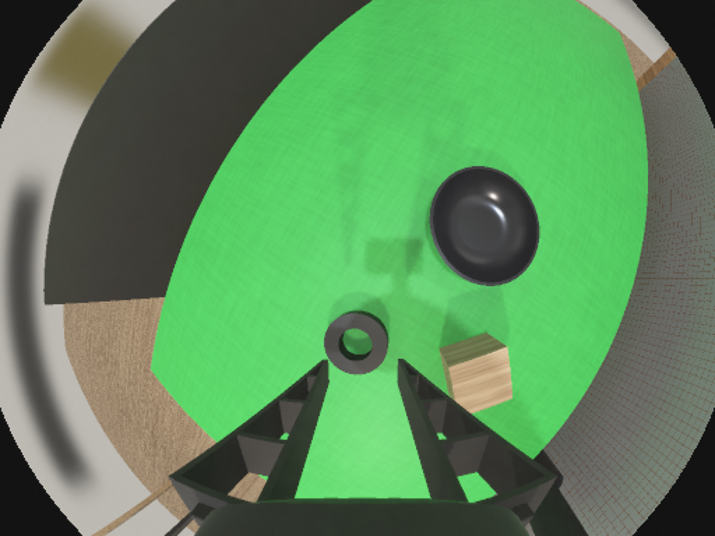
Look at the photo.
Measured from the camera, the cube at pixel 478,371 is 162 millimetres away.
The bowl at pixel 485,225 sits 209 millimetres from the camera.
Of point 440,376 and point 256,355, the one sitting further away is point 256,355.
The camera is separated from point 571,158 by 191 millimetres.
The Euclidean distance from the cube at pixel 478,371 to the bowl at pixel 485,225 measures 137 millimetres.
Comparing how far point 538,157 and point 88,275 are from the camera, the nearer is point 538,157.
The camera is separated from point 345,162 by 240 millimetres.
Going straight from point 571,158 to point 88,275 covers 850 millimetres.
